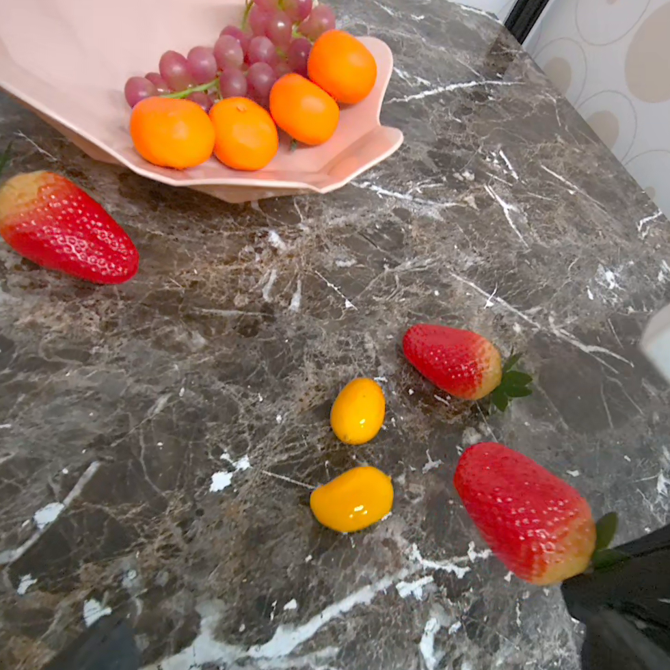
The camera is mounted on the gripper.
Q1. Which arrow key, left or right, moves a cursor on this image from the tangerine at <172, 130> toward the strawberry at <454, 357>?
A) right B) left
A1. A)

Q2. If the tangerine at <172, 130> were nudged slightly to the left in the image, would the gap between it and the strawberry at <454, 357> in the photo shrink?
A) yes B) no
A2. B)

